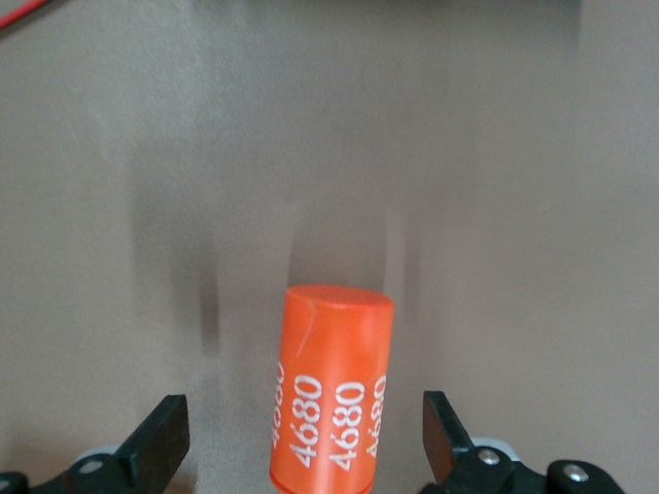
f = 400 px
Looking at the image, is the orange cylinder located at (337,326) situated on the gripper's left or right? right
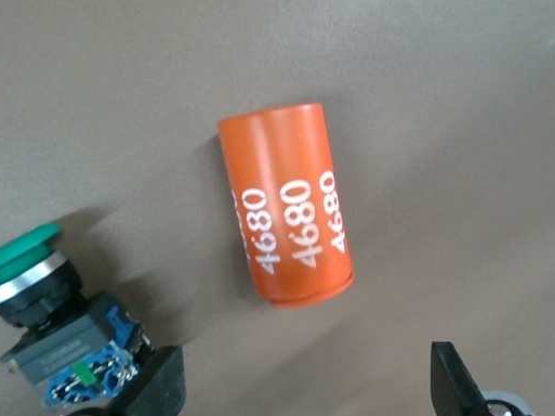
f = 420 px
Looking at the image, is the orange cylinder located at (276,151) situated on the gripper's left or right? left
